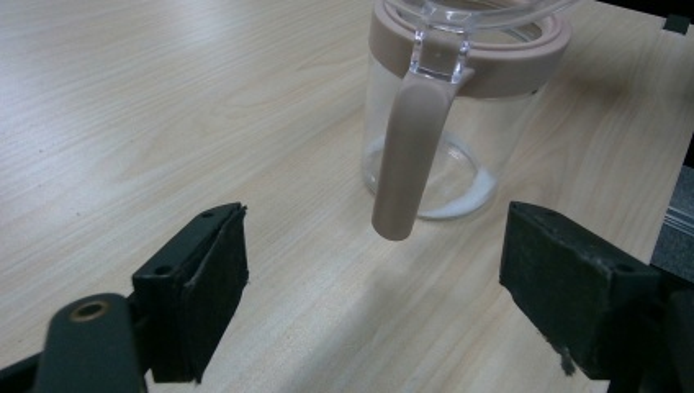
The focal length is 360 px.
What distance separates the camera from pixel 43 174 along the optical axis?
0.663ft

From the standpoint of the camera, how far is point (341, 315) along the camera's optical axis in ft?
0.505

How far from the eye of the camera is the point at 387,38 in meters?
0.136

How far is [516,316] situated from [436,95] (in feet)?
0.349

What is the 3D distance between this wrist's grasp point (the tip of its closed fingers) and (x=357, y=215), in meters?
0.079

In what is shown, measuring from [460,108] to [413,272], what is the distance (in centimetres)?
7.8

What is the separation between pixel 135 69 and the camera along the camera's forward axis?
0.924ft

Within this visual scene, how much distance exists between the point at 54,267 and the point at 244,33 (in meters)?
0.253

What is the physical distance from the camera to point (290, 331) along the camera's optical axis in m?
0.149

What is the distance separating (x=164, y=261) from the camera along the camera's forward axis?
0.227 ft

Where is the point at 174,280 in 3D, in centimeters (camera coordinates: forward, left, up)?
(6.4, 3.1, -1.5)

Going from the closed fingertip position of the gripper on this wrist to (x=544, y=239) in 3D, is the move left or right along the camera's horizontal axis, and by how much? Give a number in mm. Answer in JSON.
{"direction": "right", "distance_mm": 34}

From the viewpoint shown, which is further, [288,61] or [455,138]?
[288,61]

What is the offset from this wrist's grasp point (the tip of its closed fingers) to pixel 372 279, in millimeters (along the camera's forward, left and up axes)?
(53, -2, -31)

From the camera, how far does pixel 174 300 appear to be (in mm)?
64

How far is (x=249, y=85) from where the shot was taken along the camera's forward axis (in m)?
0.272

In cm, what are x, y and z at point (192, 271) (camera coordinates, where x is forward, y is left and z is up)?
(7.0, 3.1, -1.5)

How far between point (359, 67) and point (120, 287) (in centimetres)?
23.2

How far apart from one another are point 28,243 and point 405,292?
183 mm

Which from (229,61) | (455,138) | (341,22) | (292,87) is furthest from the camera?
(341,22)

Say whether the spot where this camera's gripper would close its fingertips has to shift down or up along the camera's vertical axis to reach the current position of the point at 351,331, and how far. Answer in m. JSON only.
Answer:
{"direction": "down", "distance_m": 0.049}

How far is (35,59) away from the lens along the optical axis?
283mm

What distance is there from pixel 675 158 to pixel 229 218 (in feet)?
0.940

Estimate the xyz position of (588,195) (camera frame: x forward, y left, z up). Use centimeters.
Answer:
(20.8, -14.2, 0.1)

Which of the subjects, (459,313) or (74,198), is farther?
(74,198)

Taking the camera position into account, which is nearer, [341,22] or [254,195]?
[254,195]

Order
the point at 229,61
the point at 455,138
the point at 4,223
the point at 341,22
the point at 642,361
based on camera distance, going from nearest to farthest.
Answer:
1. the point at 642,361
2. the point at 455,138
3. the point at 4,223
4. the point at 229,61
5. the point at 341,22
